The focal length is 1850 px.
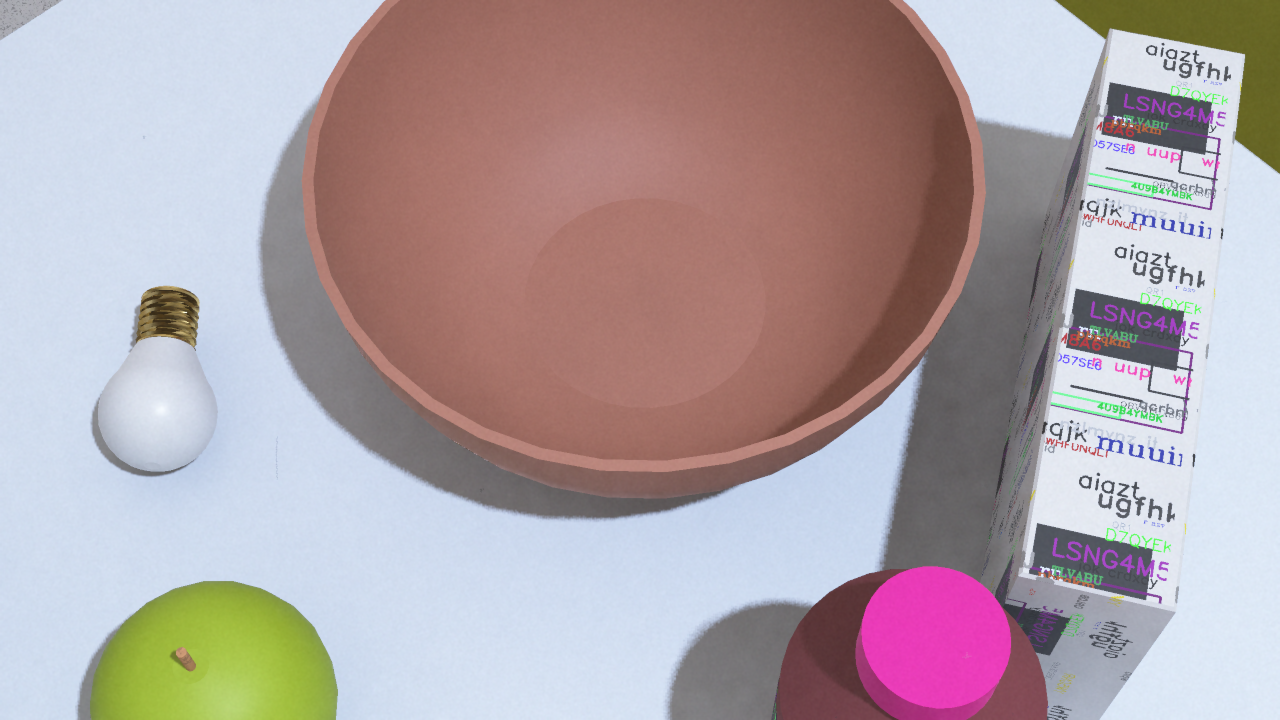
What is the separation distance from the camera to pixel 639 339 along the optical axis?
539mm

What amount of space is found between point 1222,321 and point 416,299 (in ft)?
0.774

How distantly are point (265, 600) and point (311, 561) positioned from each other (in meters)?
0.053

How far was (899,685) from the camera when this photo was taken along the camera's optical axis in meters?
0.367

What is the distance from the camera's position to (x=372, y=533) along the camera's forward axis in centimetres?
51.6

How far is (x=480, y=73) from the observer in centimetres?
54.3

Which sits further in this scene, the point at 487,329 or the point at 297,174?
the point at 297,174

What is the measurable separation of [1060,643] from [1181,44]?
0.523 ft

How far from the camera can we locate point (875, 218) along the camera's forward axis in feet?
1.744

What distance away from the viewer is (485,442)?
0.446 metres

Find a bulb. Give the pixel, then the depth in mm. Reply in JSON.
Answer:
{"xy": [160, 388], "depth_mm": 502}

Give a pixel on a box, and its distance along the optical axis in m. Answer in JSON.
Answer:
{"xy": [1115, 369], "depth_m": 0.435}

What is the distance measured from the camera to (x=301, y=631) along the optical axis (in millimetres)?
458

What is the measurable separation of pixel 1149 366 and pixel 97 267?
0.310 metres

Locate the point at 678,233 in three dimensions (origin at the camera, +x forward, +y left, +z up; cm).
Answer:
(55.6, -1.2, 3.8)

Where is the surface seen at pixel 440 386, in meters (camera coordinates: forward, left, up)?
(0.505, 0.054, -0.007)

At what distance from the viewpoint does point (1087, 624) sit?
425mm

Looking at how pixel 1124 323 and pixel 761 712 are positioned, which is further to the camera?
pixel 761 712

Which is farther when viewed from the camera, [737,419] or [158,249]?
[158,249]
